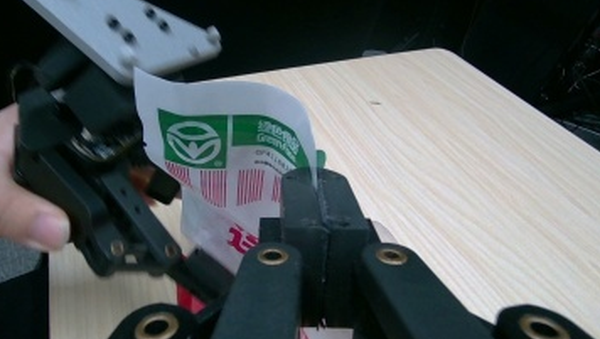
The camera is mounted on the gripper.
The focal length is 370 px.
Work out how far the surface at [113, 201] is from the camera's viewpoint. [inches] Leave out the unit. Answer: 6.1
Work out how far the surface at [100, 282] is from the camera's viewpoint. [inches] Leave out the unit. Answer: 10.4
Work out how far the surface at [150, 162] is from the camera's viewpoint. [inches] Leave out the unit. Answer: 7.5
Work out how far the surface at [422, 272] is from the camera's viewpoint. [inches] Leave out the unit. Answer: 2.7
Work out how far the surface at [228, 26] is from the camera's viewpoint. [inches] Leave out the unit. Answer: 47.5
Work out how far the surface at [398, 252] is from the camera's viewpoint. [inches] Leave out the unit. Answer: 3.0
